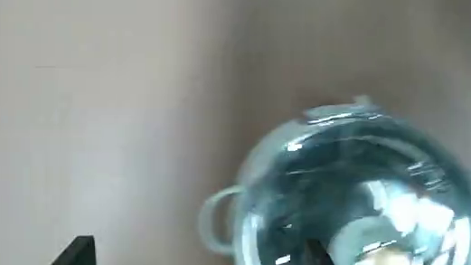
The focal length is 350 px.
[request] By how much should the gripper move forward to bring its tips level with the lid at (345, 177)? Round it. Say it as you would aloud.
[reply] twenty centimetres
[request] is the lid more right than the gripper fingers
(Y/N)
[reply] Y
